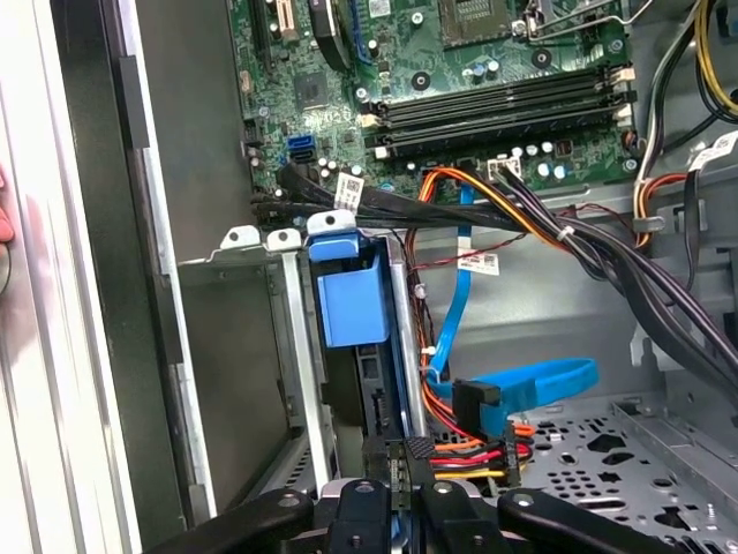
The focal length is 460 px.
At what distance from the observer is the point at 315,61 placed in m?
0.303

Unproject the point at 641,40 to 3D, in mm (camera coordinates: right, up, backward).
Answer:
(174, 152, -285)

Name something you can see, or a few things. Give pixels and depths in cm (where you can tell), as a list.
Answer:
- blue cable [541,381]
- blue latch [352,294]: 16.4 cm

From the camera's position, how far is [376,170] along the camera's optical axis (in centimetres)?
30.0

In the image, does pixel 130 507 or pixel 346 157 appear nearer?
pixel 130 507

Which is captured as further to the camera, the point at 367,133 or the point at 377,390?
the point at 367,133

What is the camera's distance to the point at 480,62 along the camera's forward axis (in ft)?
0.948

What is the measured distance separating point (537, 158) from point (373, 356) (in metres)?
0.190

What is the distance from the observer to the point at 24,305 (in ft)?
1.194

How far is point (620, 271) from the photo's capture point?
0.218m

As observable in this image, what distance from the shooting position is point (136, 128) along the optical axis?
0.521 feet

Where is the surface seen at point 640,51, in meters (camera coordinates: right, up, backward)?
(0.173, 0.145, -0.285)

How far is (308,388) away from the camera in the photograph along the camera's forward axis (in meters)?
0.172

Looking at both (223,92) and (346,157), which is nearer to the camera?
(223,92)

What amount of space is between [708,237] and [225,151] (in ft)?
0.850

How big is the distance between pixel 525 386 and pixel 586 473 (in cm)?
8.8

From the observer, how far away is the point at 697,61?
10.04 inches

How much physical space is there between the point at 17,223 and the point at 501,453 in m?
0.394
